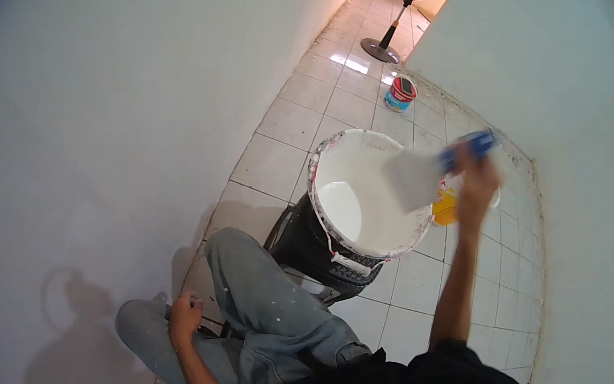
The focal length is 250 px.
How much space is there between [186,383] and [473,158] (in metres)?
0.590

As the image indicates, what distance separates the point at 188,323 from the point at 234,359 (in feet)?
0.402

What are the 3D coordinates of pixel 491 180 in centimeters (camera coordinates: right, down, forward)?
(23.1, -2.0, 24.6)

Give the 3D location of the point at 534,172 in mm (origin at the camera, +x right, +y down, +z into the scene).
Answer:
(2413, -287, 1770)

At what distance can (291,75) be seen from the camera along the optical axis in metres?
1.525

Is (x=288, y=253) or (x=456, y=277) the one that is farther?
(x=288, y=253)

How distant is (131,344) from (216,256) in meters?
0.286

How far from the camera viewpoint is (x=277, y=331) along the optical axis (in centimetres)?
42.4

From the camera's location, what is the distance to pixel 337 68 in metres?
1.669

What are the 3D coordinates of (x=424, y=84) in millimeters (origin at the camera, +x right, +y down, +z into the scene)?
(1056, -997, 1901)

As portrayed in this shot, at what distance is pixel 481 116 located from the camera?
2.018 metres

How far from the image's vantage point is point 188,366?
0.321 m

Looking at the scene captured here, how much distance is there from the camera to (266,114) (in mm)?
1340

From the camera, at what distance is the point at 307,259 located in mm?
583

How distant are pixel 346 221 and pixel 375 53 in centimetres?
199.5

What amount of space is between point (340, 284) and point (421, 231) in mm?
261

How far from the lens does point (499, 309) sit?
1.118 meters

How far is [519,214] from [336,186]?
1.976m

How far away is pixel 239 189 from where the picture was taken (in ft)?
3.680
